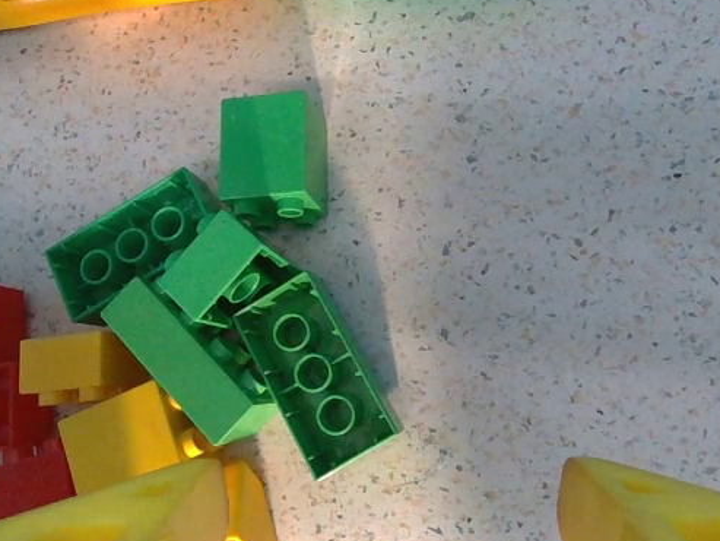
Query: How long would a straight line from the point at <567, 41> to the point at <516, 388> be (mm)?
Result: 135
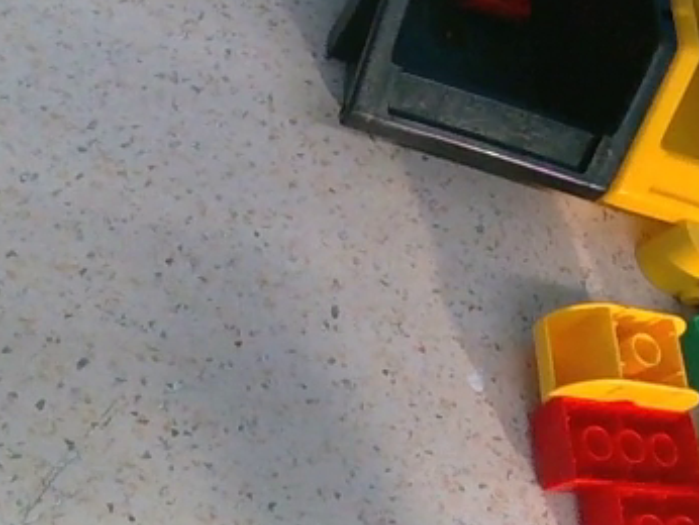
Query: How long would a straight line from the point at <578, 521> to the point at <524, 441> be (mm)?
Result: 37
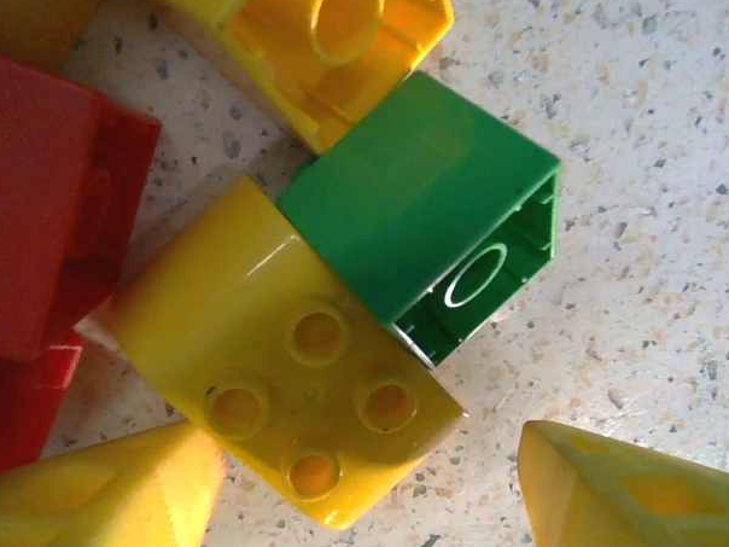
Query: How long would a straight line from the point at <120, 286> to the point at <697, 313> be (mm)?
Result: 123
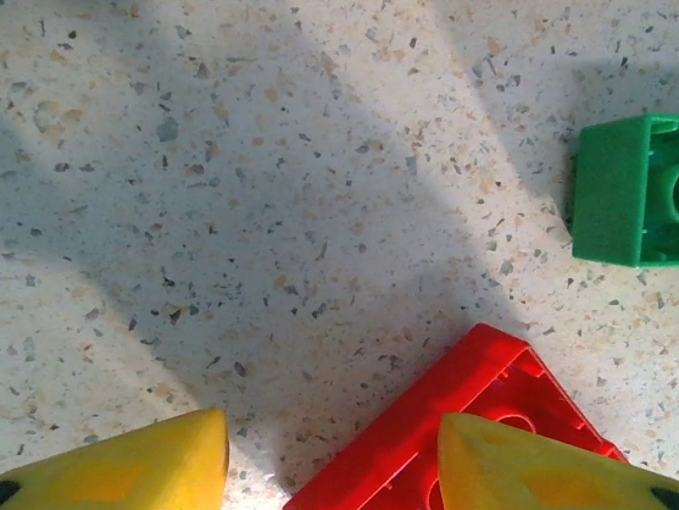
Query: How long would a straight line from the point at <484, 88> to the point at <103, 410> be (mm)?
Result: 114
